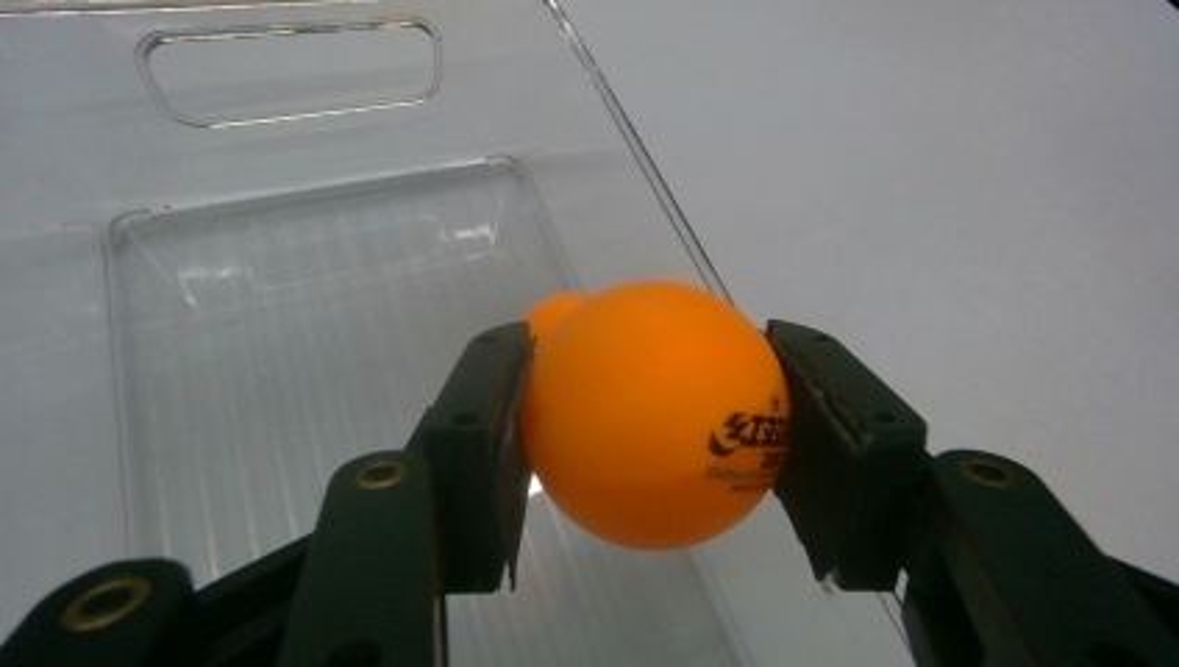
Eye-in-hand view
Input: Give your best guess for how wide the orange ball near (657, 398) is.
Output: 0.036 meters
Input: Depth of the orange ball near (657, 398) from the viewer?
Output: 0.068 meters
